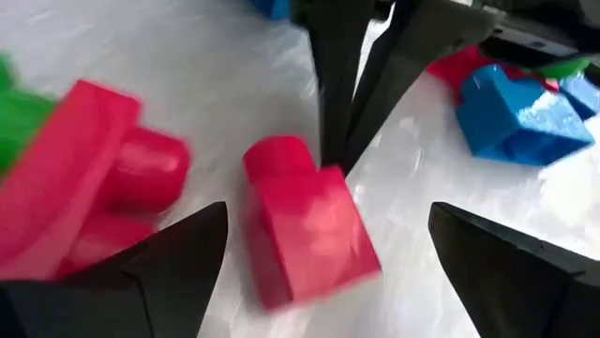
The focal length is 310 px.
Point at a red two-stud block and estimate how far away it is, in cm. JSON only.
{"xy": [313, 254], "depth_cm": 8.8}
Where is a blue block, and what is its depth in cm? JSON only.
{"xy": [519, 120], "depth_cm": 16.5}
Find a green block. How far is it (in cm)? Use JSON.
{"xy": [25, 108], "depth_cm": 8.8}
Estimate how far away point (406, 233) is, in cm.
14.0
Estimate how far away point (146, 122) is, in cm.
12.7
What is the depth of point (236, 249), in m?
0.112
